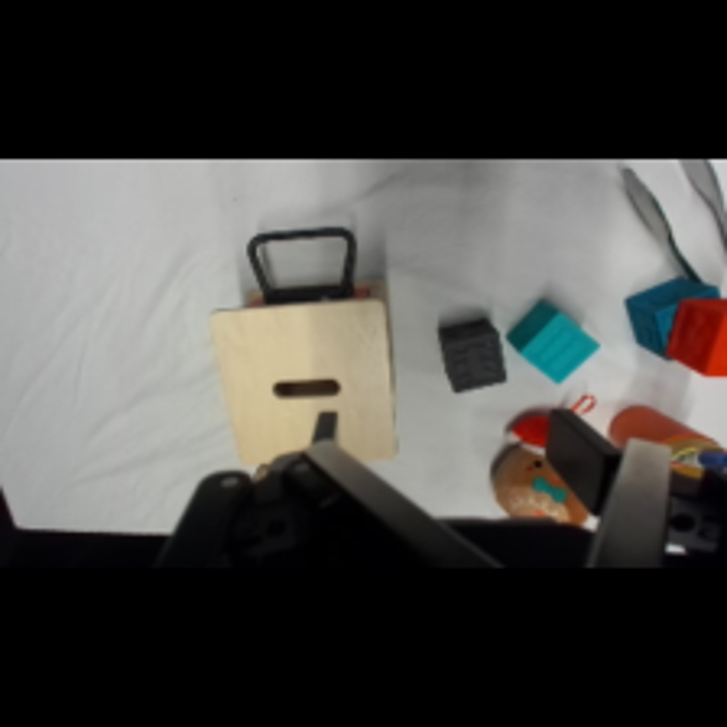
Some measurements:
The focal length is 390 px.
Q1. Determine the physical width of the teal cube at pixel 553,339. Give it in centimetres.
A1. Just about 7.3 cm.

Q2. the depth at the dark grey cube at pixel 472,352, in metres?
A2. It's 0.401 m away.

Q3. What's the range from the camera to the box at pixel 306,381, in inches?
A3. 15.3 in, roughly.

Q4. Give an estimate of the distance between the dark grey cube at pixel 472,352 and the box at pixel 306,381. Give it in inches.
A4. It comes to 6.7 in.

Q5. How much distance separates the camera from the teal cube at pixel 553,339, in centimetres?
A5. 39.3 cm.

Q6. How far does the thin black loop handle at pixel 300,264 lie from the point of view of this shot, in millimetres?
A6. Somewhere near 426 mm.

